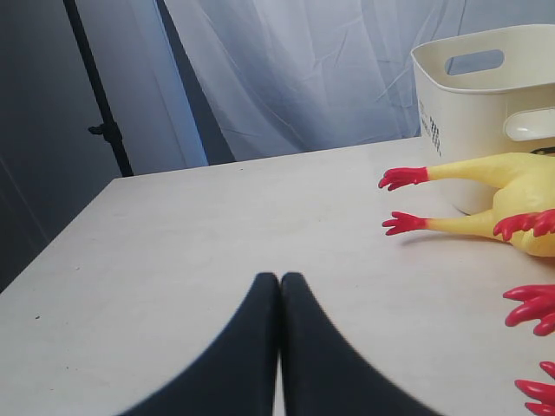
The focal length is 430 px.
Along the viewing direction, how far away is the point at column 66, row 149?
119.9 cm.
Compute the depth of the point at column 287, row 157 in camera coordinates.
70.4 cm.
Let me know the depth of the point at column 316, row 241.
48.0 cm.
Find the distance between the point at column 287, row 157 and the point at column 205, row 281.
30.4 cm.
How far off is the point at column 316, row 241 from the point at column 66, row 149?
97.1 cm.
